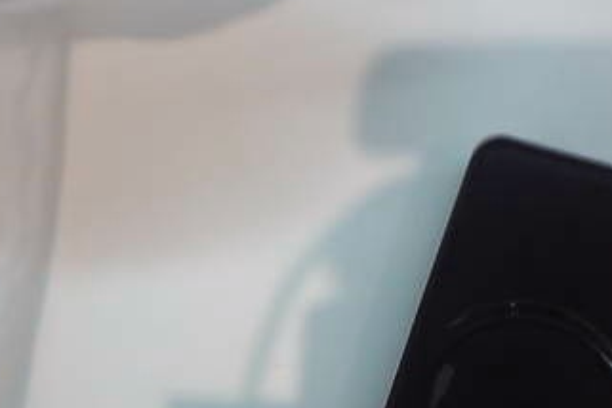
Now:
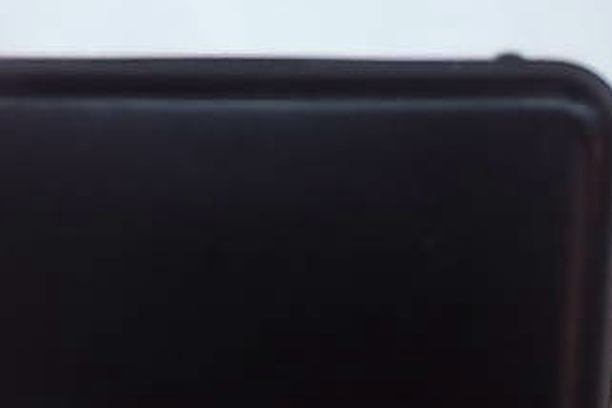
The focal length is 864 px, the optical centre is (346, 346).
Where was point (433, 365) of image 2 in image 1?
out of view
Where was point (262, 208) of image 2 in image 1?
[581, 213]
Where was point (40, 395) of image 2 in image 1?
[481, 256]
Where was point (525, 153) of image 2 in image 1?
out of view
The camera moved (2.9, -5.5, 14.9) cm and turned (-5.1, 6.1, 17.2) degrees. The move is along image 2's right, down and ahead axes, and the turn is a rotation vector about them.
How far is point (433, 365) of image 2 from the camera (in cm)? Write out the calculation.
Match in image 1: out of view, so can't triangulate
Depth: about 8.2 cm
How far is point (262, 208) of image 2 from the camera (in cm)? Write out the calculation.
Match in image 1: (581, 213)
Lens distortion: small
Without the rotation = (581, 213) rotated by (5.1, -6.1, -17.2) degrees = (429, 87)
Disparity in x = 429 - 262 = 167 px
Pixels from centre = 429 - 346 = 83 px
Depth = (focal length * move right - pixels from centre * move ahead) / disparity = (864 * 2.9 - 83 * 14.9) / 167 = (2505.6 - 1236.7) / 167 = 1268.9 / 167 = 7.6 cm
